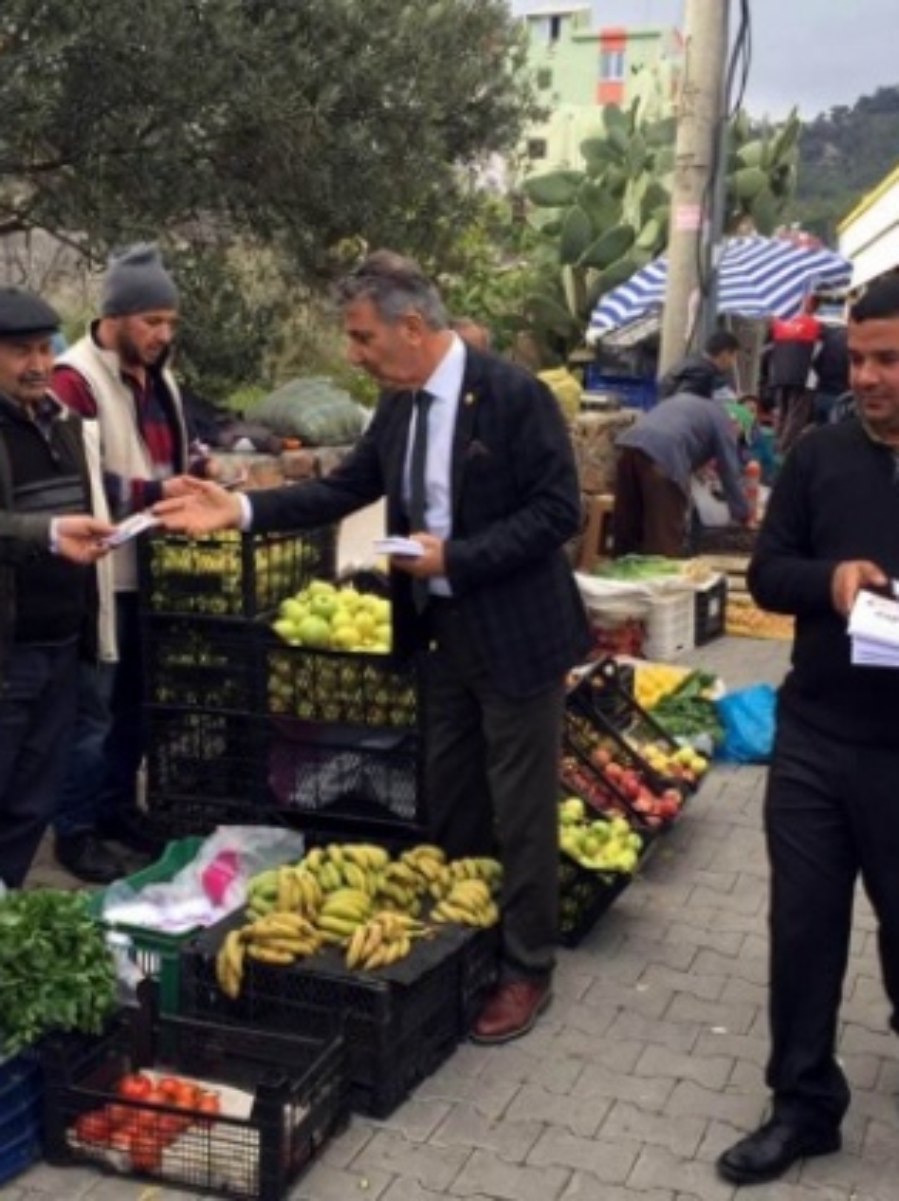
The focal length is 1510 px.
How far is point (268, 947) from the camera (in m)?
4.12
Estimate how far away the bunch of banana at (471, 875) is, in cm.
463.3
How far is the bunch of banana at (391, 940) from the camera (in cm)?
413.9
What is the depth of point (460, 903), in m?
4.45
